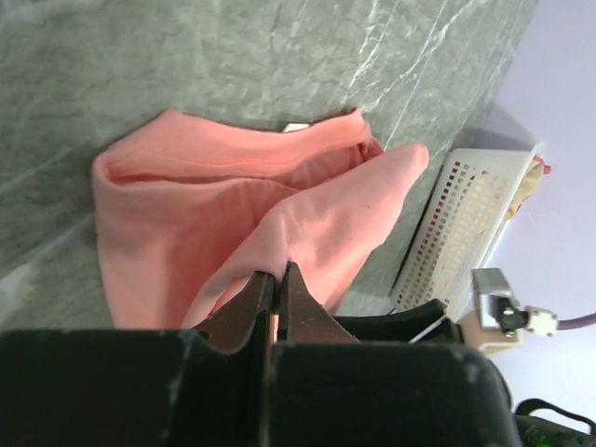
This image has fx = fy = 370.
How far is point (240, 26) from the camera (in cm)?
16.6
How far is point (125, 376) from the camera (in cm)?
3.2
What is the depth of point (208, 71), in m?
0.16
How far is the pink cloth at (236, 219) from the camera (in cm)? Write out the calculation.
Physical span ≈ 14.4 cm
Edge pixels: (96, 219), (396, 219)
Span in the image = 396 - 96 = 300 px
Depth = focal length × physical span / span in the image = 370 × 14.4 / 300 = 17.8 cm
